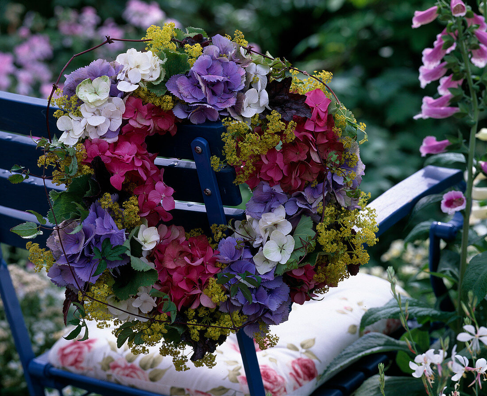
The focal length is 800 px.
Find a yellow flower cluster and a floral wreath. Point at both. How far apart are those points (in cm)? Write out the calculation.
Yellow flower cluster: pixel (253, 142), depth ≈ 82.0 cm
Floral wreath: pixel (140, 201), depth ≈ 82.6 cm
Difference in the image plane ≈ 13.3 cm
Depth difference = 82.6 - 82.0 = 0.6 cm
Total distance = √(difference in the image plane² + depth difference²) = √(13.3² + 0.6²) = 13.3 cm
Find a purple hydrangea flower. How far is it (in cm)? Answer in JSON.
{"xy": [210, 80], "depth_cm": 81.7}
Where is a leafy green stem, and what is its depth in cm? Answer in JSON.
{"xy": [469, 164], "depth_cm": 107.5}
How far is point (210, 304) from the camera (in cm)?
83.4
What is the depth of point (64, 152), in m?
0.818
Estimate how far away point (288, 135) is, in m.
0.818
